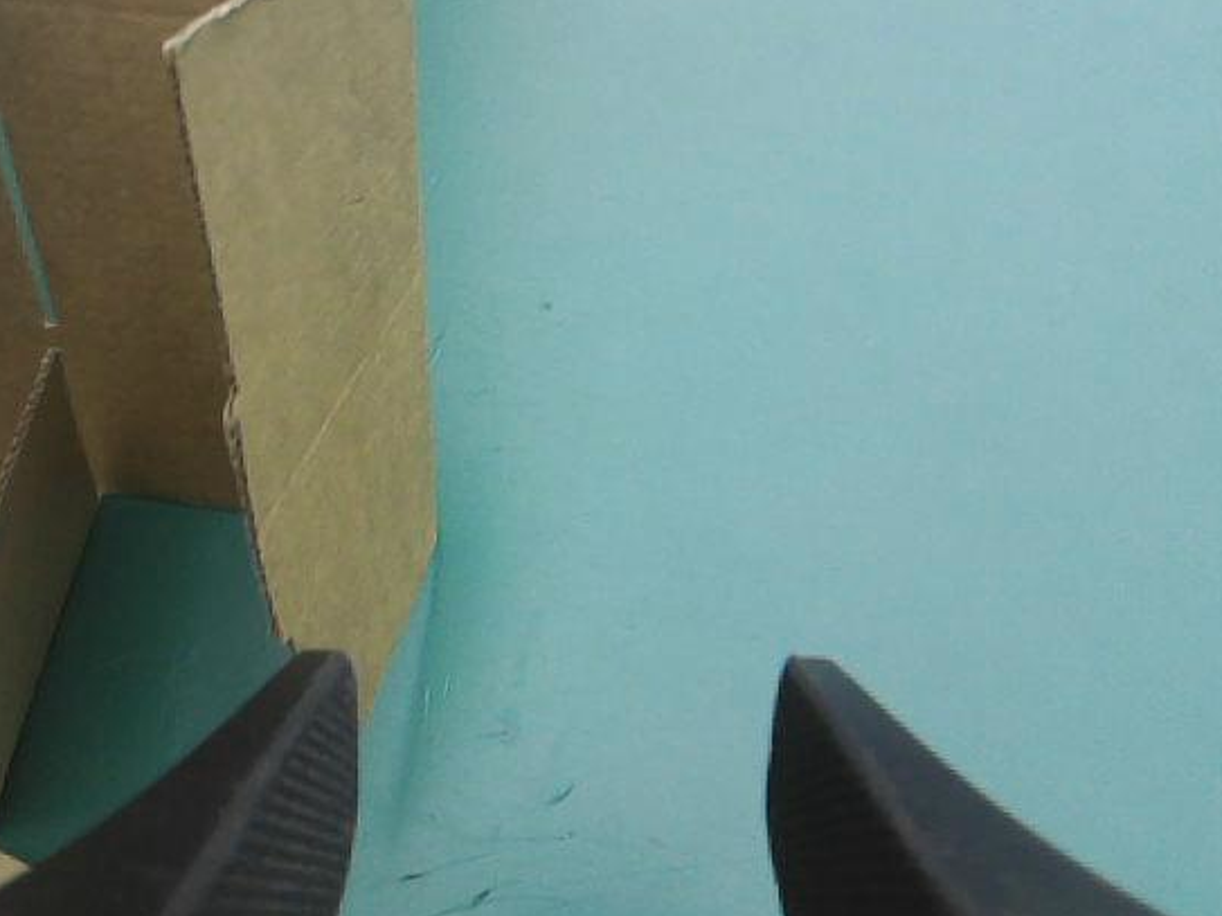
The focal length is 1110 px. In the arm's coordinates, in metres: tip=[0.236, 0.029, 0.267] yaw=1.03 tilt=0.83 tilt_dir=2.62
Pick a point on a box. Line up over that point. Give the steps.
Box: pixel (131, 232)
Going straight down, the gripper lands at: (566, 893)
Error right in the picture ≈ -0.102 m
Error up in the picture ≈ 0.133 m
Picture right, in the arm's axes = (cos(yaw), sin(yaw)) = (cos(1.03), sin(1.03)) = (0.515, 0.857)
Picture up, in the arm's axes = (-sin(yaw), cos(yaw)) = (-0.857, 0.515)
Move = error right × picture right + error up × picture up = -0.102 × (0.515, 0.857) + 0.133 × (-0.857, 0.515) = (-0.167, -0.019) m
Target = tip + move = (0.236, 0.029) + (-0.167, -0.019) = (0.069, 0.010) m
Distance to move = √((-0.167)² + (-0.019)²) = 0.168 m
Lined up before the move (within 0.02 m)? 0.168 ≥ 0.02, so no
